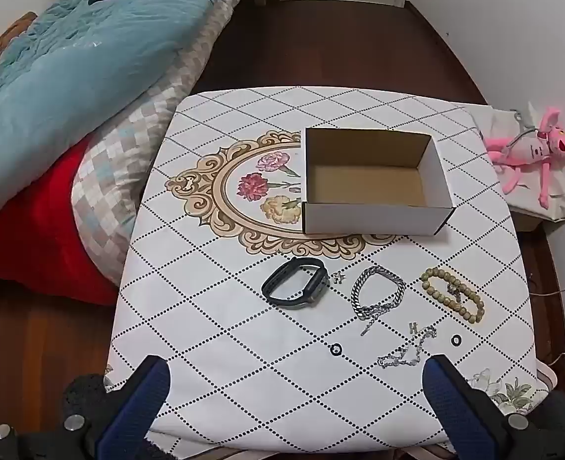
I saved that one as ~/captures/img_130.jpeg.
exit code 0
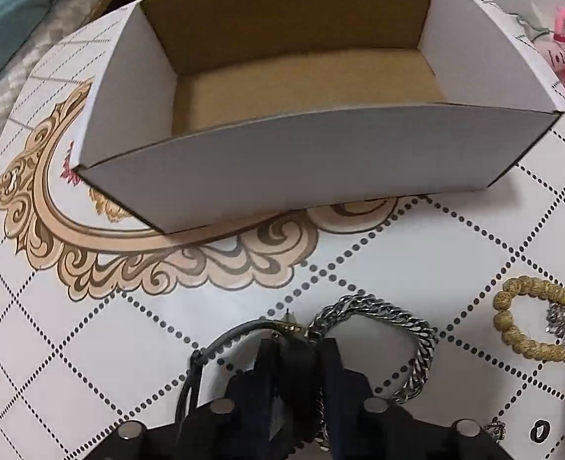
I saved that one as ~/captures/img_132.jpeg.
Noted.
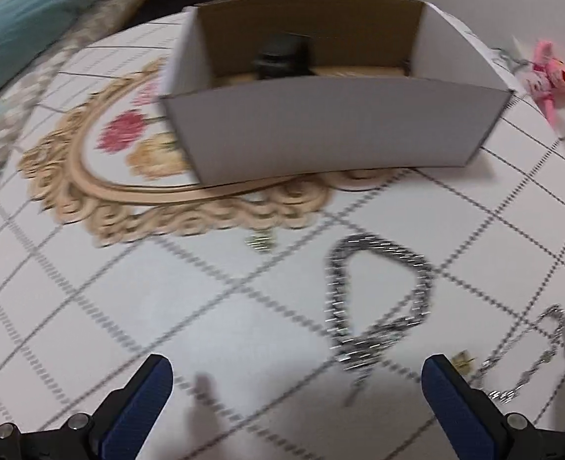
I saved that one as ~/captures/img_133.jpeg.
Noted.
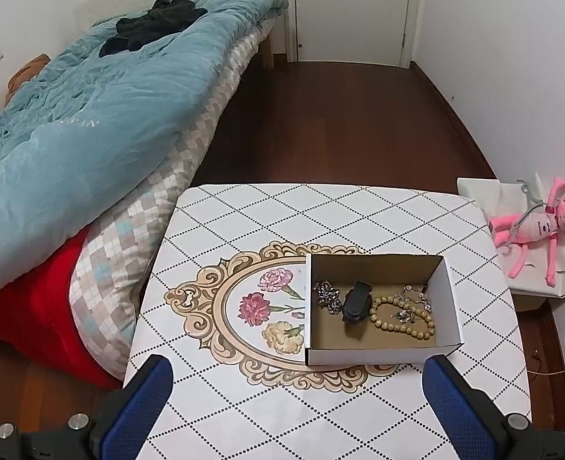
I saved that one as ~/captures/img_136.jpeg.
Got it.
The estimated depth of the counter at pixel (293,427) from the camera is 0.288 m.
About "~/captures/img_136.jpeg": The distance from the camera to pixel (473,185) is 0.836 m.
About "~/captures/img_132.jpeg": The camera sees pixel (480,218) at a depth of 0.131 m.
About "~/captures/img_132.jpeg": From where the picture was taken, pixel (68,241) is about 0.153 m away.
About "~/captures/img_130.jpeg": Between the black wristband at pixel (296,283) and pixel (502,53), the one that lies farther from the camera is pixel (502,53).
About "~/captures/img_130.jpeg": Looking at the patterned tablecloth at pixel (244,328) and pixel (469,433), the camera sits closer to pixel (469,433).
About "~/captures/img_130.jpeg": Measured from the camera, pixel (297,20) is 1.565 m away.
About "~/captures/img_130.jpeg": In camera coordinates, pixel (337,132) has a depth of 0.368 m.
